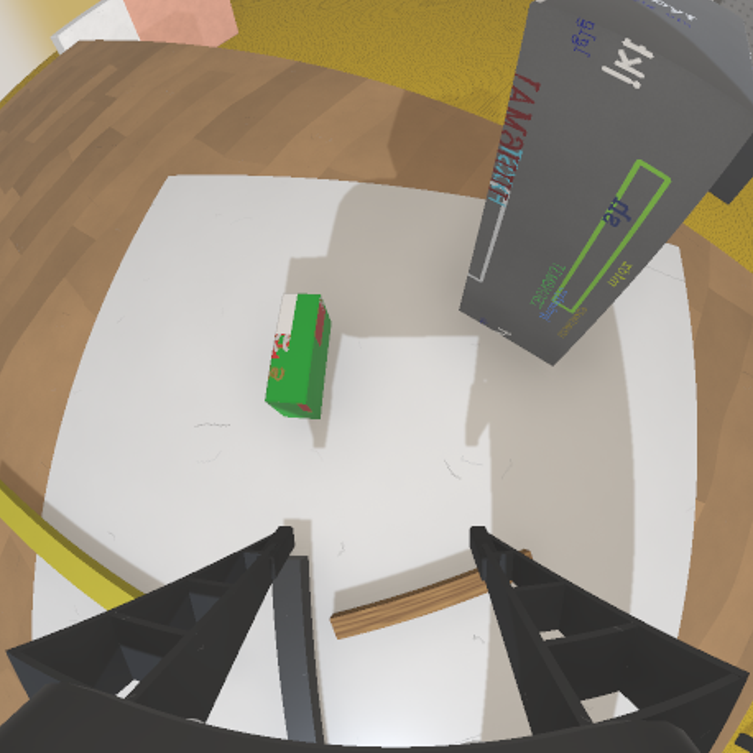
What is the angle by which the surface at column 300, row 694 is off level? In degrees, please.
1°
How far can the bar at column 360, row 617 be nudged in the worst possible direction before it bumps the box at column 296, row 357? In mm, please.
93 millimeters
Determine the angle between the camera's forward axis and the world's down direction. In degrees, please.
18°
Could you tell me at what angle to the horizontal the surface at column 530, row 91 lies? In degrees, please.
90°
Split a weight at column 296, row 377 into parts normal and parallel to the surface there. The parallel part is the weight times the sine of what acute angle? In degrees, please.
0°
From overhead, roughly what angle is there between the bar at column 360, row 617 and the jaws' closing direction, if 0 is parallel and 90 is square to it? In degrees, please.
18°
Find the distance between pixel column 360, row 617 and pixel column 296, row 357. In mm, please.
120 millimeters
